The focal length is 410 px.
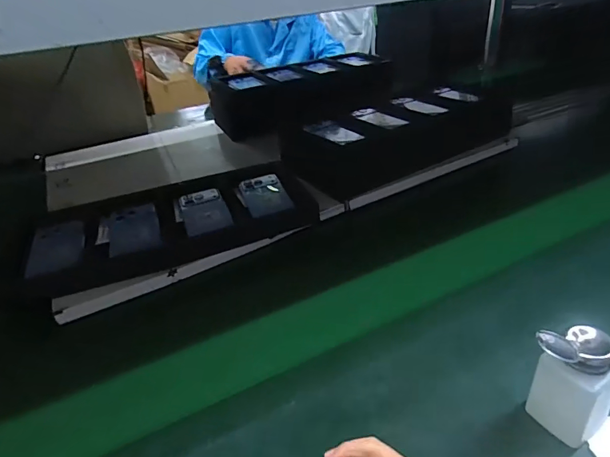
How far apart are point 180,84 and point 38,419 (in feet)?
7.003

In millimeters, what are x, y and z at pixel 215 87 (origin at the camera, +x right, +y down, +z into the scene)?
(-248, -394, 1164)

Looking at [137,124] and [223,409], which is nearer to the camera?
[223,409]

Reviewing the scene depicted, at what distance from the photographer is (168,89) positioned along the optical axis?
2.300 m

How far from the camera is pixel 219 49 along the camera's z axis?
5.299ft

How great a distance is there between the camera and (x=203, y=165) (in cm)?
122.6

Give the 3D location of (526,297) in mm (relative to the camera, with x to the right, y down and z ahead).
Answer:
(278, 86, 495)

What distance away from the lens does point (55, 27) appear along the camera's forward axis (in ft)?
0.830

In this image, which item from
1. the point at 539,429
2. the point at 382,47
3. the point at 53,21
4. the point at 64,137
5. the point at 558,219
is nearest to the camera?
the point at 53,21

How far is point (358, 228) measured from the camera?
80.4cm

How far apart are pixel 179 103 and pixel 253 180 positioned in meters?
1.775

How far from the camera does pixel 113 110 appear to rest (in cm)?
124.2

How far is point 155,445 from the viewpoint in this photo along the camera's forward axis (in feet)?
1.315

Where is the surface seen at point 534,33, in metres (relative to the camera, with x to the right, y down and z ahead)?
(1.218, -1.031, 2.090)

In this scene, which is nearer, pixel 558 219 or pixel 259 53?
pixel 558 219

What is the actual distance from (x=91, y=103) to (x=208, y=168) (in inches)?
14.17

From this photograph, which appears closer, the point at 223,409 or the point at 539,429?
the point at 539,429

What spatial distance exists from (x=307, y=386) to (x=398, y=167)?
0.556 m

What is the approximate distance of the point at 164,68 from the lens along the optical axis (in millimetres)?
2368

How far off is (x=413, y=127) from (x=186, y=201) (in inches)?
18.84

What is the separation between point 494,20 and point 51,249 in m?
1.653

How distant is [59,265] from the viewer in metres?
0.634

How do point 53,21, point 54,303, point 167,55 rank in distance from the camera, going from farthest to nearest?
point 167,55 → point 54,303 → point 53,21
